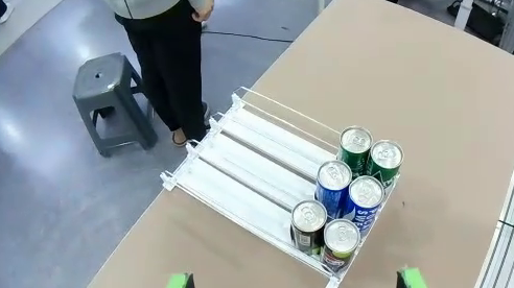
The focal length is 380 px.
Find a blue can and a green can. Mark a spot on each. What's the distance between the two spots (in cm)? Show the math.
Blue can: pixel (333, 176), depth: about 55.1 cm
Green can: pixel (354, 138), depth: about 58.6 cm
Difference in the image plane: about 7.0 cm
Depth difference = 58.6 - 55.1 = 3.5 cm
Straight-line distance = sqrt(difference in the image plane^2 + depth difference^2) = sqrt(7.0^2 + 3.5^2) = 7.8 cm
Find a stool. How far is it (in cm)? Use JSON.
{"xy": [103, 88], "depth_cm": 149.4}
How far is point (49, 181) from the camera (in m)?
1.731
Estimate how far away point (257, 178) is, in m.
0.707
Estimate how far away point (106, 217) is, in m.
1.631
